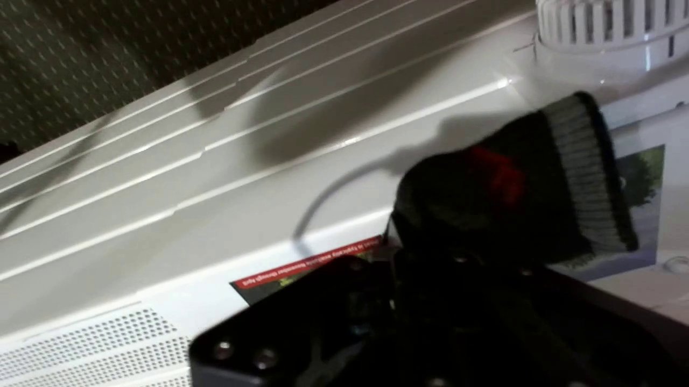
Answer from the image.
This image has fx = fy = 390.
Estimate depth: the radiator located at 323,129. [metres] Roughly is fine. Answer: 0.27
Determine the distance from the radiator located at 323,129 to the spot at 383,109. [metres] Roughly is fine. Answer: 0.04
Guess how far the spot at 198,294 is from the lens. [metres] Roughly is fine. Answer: 0.21
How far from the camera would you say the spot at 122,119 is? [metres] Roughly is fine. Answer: 0.55
